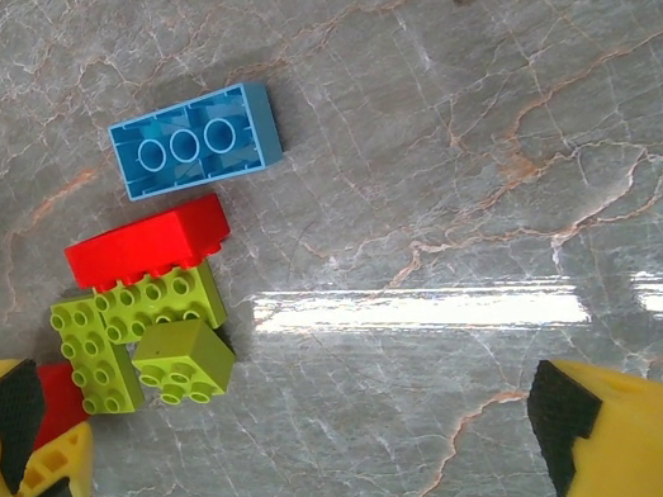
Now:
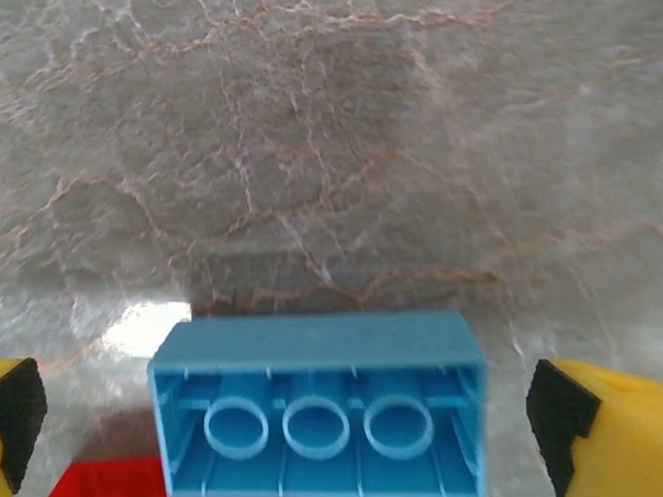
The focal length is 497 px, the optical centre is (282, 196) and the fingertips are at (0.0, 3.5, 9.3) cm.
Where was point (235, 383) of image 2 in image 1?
[147, 131]
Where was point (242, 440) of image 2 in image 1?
[155, 162]
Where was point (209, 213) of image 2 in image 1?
[145, 64]
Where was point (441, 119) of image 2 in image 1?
out of view
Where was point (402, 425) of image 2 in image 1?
[223, 135]
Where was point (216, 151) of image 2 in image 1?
[141, 30]
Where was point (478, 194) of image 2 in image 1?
[262, 16]
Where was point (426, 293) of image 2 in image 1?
[252, 80]
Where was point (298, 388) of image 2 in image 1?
[174, 127]
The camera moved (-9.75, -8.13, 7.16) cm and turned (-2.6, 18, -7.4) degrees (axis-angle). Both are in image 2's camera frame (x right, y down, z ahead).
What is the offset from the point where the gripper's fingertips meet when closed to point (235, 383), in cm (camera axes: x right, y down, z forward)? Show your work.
Match in image 1: (147, 131)
Lens distortion: small
Without the rotation = (147, 131) rotated by (2.6, -18, 7.4) degrees = (-31, 65)
Shift in y = 65 - 383 = -318 px
Pixels from centre = 65 - 196 = -131 px
Depth = (focal length * move down - pixels from centre * move ahead) / shift = (497 * (-8.13) - (-131) * 7.16) / (-318) = (-4040.61 - (-937.96)) / (-318) = -3102.65 / (-318) = 9.8 cm
Right of the camera = (x - centre x) * depth / focal length = (235 - 282) * 9.8 / 497 = -0.9 cm
Down from the camera = (y - centre y) * depth / focal length = (383 - 196) * 9.8 / 497 = 3.7 cm
From the fingertips = (right, down, depth) - fingertips = (-0.9, 3.7, 9.8) - (0.0, 3.5, 9.3) = (-0.9, 0.2, 0.5) cm
Between the fingers? yes
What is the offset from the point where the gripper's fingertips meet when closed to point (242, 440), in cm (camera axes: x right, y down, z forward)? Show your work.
Match in image 1: (155, 162)
Lens distortion: small
Without the rotation = (155, 162) rotated by (2.6, -18, 7.4) degrees = (-25, 103)
Shift in y = 103 - 440 = -337 px
Pixels from centre = 103 - 196 = -93 px
Depth = (focal length * move down - pixels from centre * move ahead) / shift = (497 * (-8.13) - (-93) * 7.16) / (-337) = (-4040.61 - (-665.88)) / (-337) = -3374.73 / (-337) = 10.0 cm
Right of the camera = (x - centre x) * depth / focal length = (242 - 282) * 10.0 / 497 = -0.8 cm
Down from the camera = (y - centre y) * depth / focal length = (440 - 196) * 10.0 / 497 = 4.9 cm
From the fingertips = (right, down, depth) - fingertips = (-0.8, 4.9, 10.0) - (0.0, 3.5, 9.3) = (-0.8, 1.4, 0.7) cm
Between the fingers? maybe
